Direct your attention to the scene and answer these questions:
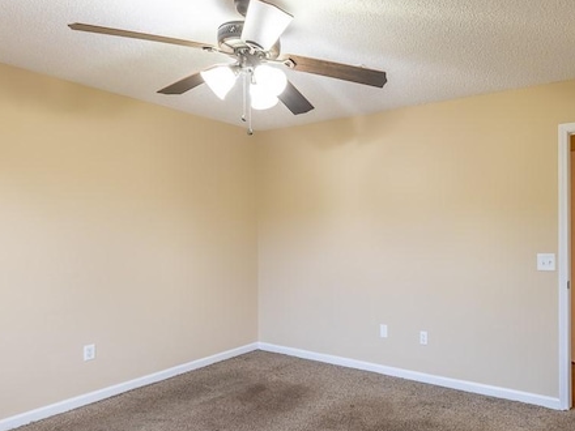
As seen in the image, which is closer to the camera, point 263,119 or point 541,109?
point 541,109

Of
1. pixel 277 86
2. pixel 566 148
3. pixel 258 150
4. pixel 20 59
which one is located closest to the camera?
pixel 277 86

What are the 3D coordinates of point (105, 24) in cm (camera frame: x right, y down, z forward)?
(-93, -97, 228)

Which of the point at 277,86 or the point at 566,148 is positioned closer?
the point at 277,86

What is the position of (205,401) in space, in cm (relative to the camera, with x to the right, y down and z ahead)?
(-60, 137, 328)

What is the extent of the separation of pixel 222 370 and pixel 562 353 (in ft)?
8.70

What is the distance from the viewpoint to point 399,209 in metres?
4.02

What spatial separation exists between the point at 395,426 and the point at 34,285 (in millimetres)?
2534

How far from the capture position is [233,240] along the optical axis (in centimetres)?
456

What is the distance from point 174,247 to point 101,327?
924 mm

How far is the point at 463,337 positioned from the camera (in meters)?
3.71

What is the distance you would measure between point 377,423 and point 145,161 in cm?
262

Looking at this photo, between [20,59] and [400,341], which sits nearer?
[20,59]

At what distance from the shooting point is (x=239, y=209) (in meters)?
4.67

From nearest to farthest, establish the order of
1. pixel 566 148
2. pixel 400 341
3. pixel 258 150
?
pixel 566 148, pixel 400 341, pixel 258 150

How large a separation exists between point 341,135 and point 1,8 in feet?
9.52

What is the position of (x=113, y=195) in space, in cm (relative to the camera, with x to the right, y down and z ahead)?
(-135, -16, 343)

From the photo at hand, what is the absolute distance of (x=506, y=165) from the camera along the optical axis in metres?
3.56

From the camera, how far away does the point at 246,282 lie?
470 centimetres

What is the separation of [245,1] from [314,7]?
354mm

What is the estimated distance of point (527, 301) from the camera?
3469 mm

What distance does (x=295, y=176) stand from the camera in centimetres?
461

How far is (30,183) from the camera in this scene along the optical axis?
115 inches
